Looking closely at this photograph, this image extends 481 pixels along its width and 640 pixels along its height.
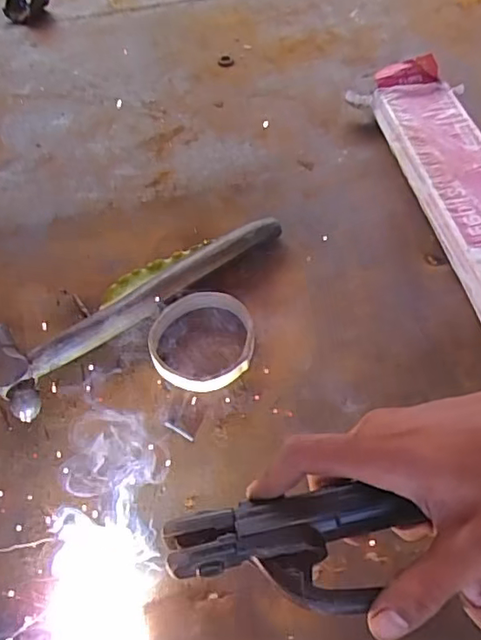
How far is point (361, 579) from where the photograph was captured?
1.219 feet

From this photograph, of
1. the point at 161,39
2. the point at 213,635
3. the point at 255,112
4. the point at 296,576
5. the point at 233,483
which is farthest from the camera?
the point at 161,39

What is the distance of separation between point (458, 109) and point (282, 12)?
33.5cm

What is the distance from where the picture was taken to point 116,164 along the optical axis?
0.600 meters

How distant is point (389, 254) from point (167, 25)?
1.587ft

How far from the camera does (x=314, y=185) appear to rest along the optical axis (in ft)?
1.880

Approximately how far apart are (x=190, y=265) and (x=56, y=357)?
0.461ft

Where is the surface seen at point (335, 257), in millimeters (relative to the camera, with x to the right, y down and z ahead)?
(88, -59, 520)

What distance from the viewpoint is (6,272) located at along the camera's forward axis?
1.696 feet

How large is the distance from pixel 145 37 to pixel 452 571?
0.729m

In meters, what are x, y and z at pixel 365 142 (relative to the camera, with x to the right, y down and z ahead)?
(0.138, -0.196, 0.609)

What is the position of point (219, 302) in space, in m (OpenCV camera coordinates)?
(-0.019, -0.016, 0.487)

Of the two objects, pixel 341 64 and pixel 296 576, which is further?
pixel 341 64

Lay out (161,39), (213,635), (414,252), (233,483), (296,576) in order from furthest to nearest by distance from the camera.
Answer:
(161,39)
(414,252)
(233,483)
(213,635)
(296,576)

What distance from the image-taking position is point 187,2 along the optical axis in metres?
0.787

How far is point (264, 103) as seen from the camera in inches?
25.92

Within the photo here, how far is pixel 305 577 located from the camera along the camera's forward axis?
281 mm

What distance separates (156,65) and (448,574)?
66.4 cm

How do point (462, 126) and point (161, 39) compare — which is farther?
point (161, 39)

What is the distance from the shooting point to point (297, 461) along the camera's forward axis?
0.288 m

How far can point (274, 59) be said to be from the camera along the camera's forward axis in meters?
0.696

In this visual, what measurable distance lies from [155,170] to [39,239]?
0.468ft

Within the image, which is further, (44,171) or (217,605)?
(44,171)
